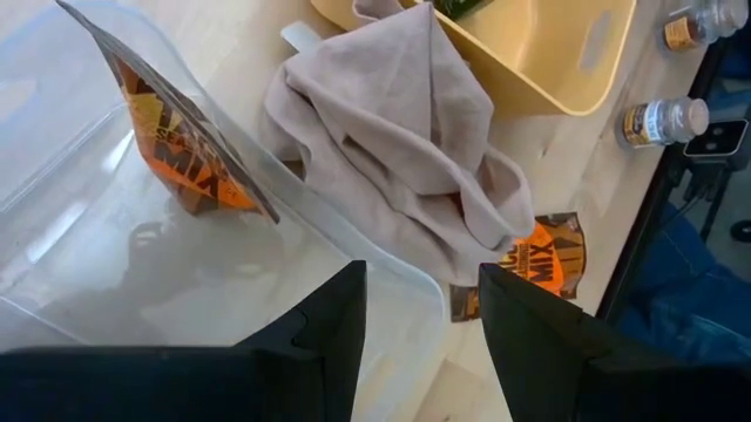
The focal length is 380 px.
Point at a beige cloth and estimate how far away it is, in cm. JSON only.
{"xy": [379, 106], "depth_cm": 18.9}
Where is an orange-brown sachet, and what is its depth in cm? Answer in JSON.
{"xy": [189, 154], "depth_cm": 16.4}
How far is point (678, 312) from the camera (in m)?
0.648
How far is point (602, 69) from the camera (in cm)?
24.5
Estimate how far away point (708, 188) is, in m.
0.375
